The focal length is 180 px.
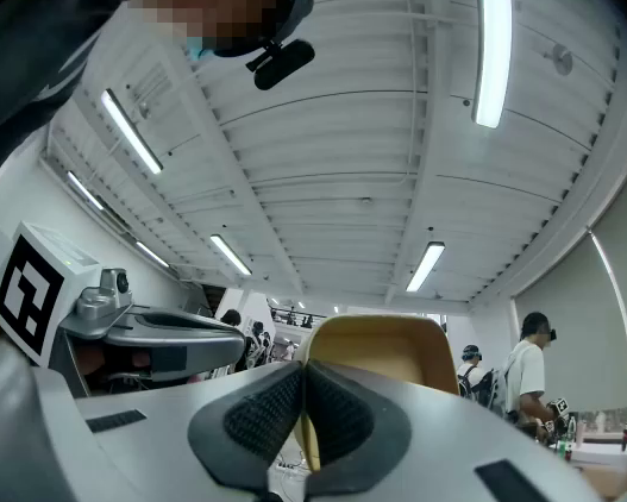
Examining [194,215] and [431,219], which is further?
[194,215]

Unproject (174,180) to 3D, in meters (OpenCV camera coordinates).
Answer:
(-2.088, -1.135, 2.255)

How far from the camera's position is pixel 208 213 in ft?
9.067

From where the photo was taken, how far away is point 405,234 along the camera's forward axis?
2238 millimetres

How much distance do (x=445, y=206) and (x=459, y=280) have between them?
178.7 cm

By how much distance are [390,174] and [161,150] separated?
113.56 inches

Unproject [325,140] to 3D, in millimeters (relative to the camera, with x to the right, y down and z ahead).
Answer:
(122, -1061, 1623)

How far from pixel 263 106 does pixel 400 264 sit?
271.4 cm

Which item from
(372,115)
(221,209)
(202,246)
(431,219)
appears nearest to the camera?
(372,115)

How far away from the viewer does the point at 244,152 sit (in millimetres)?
1844

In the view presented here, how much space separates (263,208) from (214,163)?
882mm

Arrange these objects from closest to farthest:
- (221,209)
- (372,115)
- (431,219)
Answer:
(372,115) → (431,219) → (221,209)

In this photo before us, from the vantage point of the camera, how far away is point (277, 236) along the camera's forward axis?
2.931 metres

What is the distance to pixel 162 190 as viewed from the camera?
2.467 meters

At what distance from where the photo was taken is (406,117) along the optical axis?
1286 millimetres

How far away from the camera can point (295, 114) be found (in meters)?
1.461

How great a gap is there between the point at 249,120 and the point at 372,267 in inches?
108.65

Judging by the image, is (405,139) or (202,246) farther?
(202,246)

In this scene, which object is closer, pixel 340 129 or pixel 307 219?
pixel 340 129

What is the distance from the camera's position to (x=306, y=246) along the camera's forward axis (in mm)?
3024

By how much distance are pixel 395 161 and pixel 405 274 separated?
2.058 m

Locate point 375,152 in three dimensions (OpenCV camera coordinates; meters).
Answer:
(0.595, -0.948, 1.612)

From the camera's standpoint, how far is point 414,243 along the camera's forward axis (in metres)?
2.403
